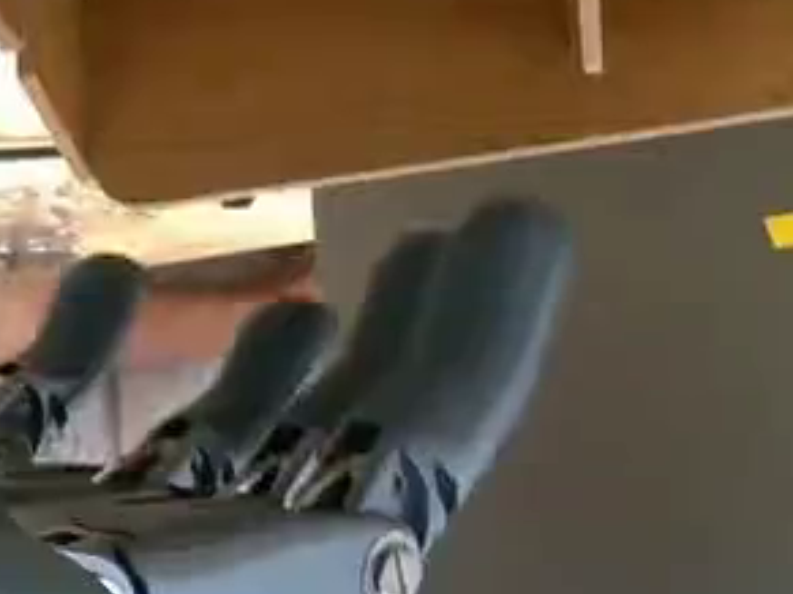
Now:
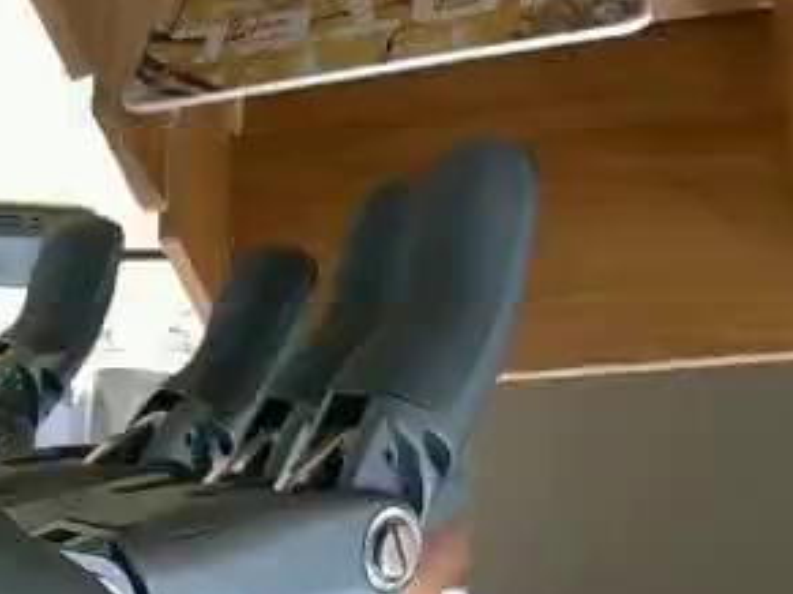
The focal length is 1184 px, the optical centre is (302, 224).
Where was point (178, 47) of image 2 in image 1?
out of view
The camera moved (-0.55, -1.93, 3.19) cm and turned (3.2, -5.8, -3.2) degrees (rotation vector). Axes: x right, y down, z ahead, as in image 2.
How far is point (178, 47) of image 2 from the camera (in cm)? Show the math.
Match in image 1: out of view, so can't triangulate
Depth by eye ~ 13.1 cm
